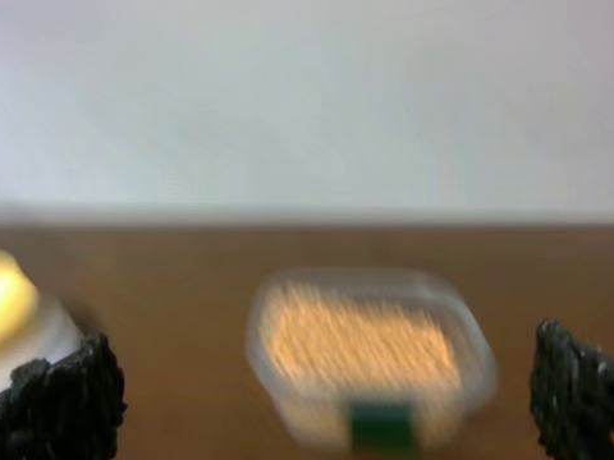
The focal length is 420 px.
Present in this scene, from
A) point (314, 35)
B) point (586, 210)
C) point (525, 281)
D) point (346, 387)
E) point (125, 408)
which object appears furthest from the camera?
point (586, 210)

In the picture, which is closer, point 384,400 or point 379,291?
point 384,400

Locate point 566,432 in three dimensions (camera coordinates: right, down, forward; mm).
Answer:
(48, 38, 76)

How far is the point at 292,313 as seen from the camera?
299 mm

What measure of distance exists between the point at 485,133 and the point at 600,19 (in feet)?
0.640

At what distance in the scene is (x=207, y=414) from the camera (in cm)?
30.5

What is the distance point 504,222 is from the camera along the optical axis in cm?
59.4

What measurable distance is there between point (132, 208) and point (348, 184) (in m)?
0.328

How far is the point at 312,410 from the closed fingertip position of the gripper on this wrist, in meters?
0.195

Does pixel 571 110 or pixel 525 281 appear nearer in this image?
pixel 525 281

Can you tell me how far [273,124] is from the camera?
580mm

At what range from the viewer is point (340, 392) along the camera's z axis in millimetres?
239

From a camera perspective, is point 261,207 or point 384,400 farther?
point 261,207

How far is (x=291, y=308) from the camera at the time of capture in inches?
11.93

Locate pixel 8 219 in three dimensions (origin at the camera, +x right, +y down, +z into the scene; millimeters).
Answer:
(-429, -16, 603)

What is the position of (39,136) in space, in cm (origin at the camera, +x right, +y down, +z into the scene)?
(-37.6, -13.2, 58.7)

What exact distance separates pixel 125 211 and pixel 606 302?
0.631 m

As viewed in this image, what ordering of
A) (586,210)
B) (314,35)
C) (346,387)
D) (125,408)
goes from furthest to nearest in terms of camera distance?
(586,210) > (314,35) > (125,408) > (346,387)

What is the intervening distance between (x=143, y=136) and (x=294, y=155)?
0.213 m

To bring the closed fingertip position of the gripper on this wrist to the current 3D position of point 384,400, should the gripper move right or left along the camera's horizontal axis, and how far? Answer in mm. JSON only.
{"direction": "right", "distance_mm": 43}

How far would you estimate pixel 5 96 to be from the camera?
564 millimetres

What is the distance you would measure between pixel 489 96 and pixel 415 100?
10.3 centimetres

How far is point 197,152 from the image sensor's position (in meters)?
0.597

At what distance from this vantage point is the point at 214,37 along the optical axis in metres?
0.535

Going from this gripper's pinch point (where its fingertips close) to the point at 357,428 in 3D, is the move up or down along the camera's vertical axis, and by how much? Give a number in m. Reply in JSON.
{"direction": "down", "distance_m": 0.098}

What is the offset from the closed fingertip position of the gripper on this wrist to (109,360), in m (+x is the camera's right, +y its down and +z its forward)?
(-0.047, -0.004, 0.001)

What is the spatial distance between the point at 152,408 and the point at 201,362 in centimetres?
5.3
